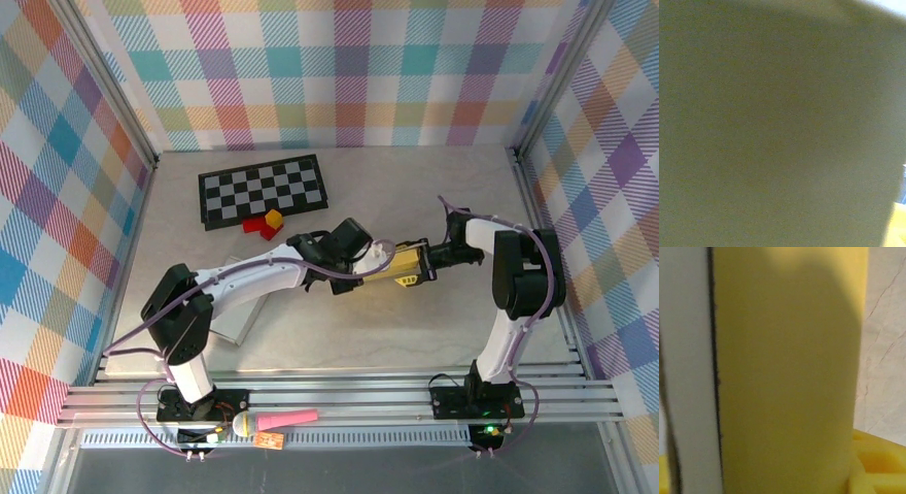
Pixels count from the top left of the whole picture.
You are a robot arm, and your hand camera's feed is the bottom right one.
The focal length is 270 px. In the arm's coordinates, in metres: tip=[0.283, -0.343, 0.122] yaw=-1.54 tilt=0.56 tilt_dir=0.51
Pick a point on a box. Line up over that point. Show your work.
Box: pixel (790, 345)
Where the gripper would land: (788, 439)
Offset right in the image ≈ 0.011 m
Offset up in the image ≈ 0.033 m
Image right, in the arm's axes = (cos(yaw), sin(yaw)) = (cos(-1.54), sin(-1.54)) = (0.031, -1.000)
Image up, in the arm's axes = (-sin(yaw), cos(yaw)) = (1.000, 0.031)
Move = offset right × image right + offset up × image up = 0.011 × (0.031, -1.000) + 0.033 × (1.000, 0.031) = (0.033, -0.010) m
Goal = tip + move = (0.283, -0.343) + (0.033, -0.010) = (0.316, -0.353) m
Length of the move = √(0.033² + (-0.010)²) = 0.034 m
Lined up before moving (within 0.02 m)? 0.034 ≥ 0.02, so no
